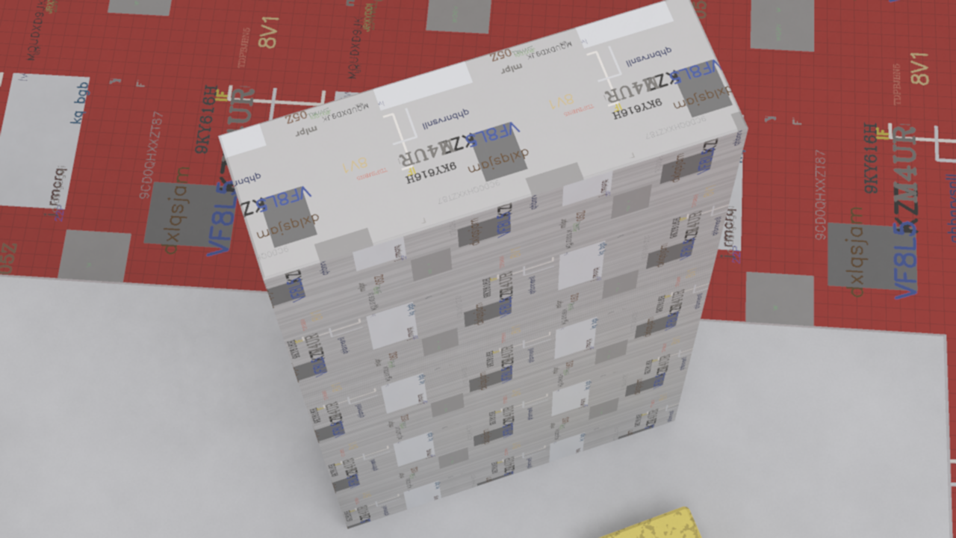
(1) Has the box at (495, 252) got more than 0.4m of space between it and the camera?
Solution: Yes.
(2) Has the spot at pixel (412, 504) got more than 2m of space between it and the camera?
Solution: No.
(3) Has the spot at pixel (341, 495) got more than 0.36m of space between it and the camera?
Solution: Yes.
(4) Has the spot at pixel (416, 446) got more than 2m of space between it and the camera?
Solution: No.
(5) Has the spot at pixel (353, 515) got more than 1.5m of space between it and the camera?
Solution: No.
